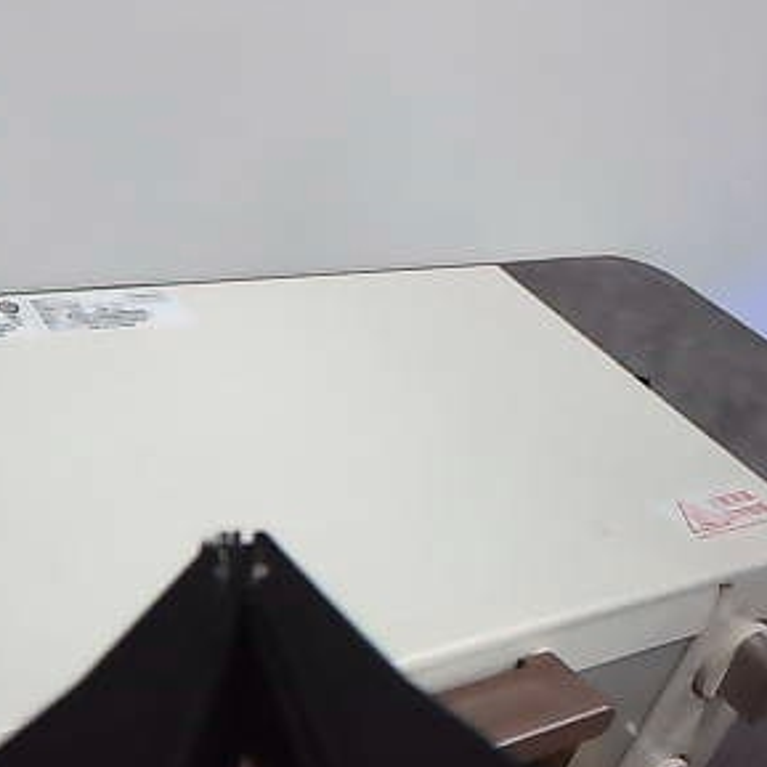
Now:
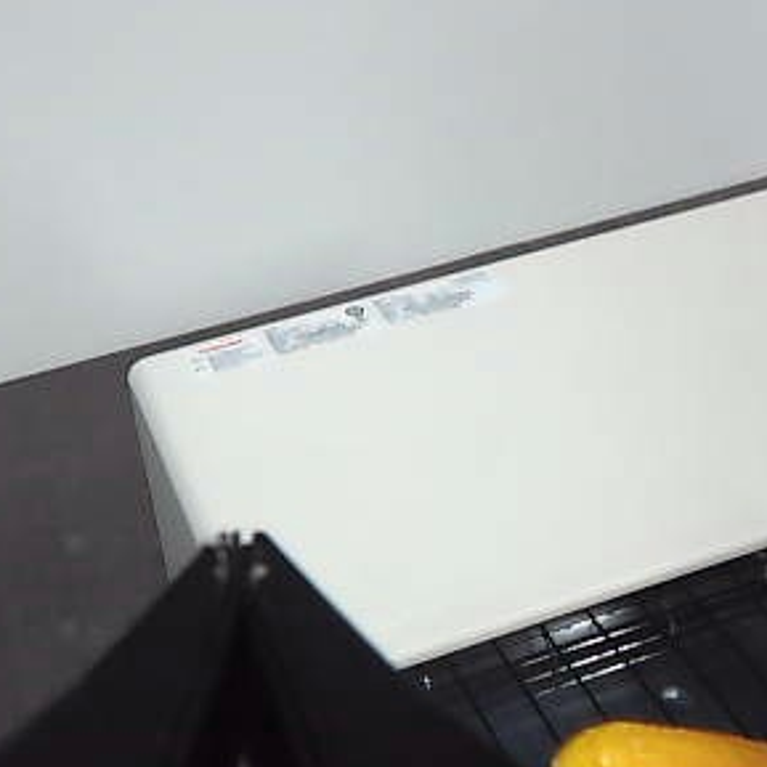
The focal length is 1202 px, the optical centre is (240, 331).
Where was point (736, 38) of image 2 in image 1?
[383, 131]
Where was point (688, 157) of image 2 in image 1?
[317, 237]
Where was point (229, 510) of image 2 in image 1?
out of view
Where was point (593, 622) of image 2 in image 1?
hidden
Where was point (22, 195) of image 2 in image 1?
out of view
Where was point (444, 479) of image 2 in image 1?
[107, 530]
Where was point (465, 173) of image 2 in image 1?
[104, 200]
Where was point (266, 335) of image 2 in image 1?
out of view
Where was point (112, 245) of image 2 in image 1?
out of view
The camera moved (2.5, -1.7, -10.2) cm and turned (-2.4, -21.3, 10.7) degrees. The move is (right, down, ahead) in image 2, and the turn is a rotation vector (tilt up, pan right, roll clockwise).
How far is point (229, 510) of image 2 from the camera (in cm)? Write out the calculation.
In image 1: out of view, so can't triangulate
Depth by eye: about 44.4 cm
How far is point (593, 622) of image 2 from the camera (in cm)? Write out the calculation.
In image 1: hidden, so can't triangulate
Depth by eye: about 60.4 cm
